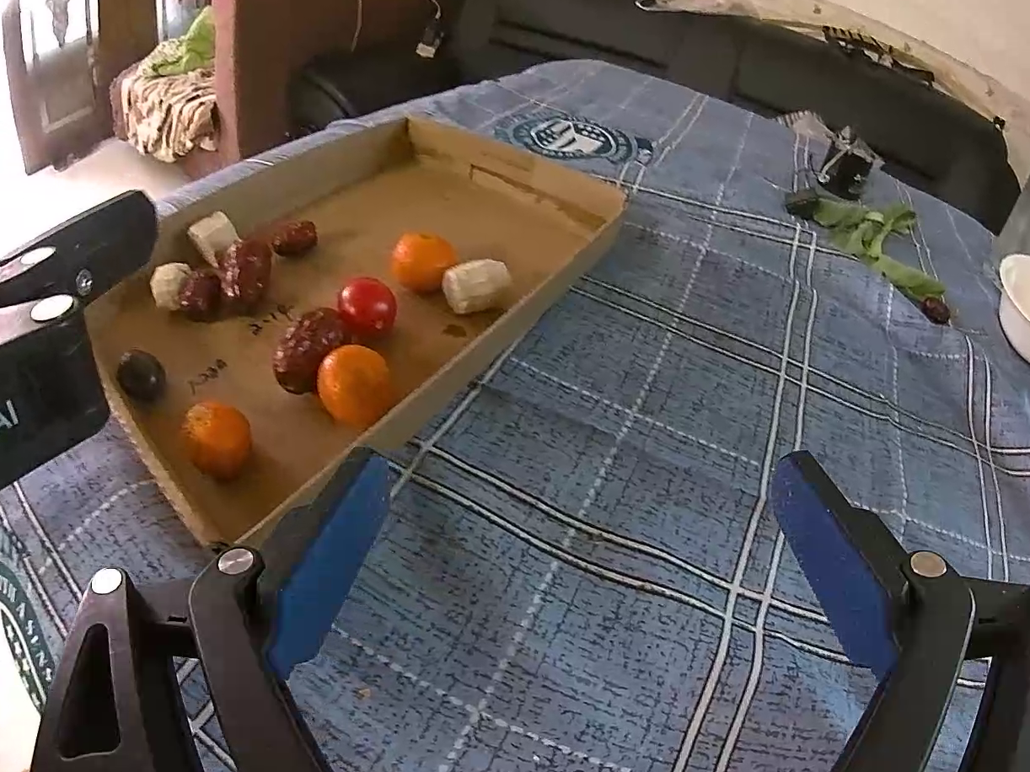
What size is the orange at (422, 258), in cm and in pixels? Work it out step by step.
Actual size ≈ 3.3 cm
Opposite edges: (403, 286), (438, 236)
Apparent size = sqrt((438 - 403)^2 + (286 - 236)^2) = 61 px
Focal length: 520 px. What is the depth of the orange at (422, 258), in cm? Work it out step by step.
Distance = focal length * actual size / apparent size = 520 * 3.3 / 61 = 28.1 cm
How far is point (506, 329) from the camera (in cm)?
23.2
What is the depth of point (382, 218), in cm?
32.2
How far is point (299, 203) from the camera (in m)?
0.319
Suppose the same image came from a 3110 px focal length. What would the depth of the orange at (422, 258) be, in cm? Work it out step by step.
Distance = focal length * actual size / apparent size = 3110 * 3.3 / 61 = 168.2 cm
